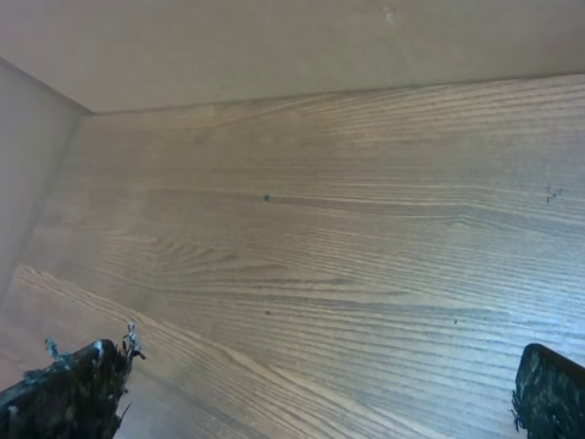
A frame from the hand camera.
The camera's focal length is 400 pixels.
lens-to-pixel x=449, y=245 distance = 15.8 in
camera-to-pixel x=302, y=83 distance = 22.4 in
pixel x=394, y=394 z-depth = 15.2 in
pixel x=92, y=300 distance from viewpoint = 29.0 in
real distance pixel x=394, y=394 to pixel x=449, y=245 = 6.3 in
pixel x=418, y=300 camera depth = 15.8 in
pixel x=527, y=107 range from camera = 15.7 in
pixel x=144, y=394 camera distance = 23.0 in
